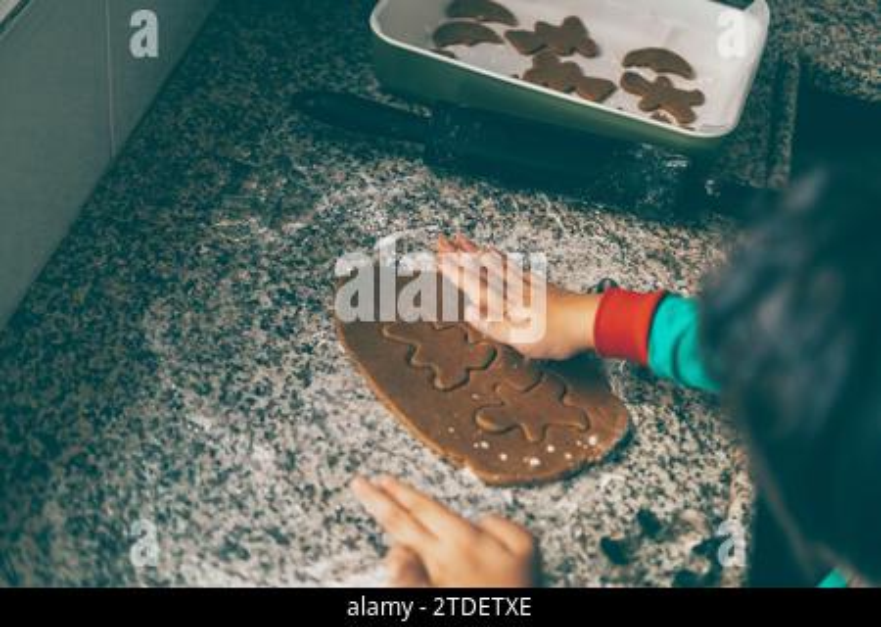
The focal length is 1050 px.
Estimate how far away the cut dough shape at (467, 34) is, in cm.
104.1
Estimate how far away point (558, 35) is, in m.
1.05
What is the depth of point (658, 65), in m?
1.05
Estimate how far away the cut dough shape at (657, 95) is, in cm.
101.4
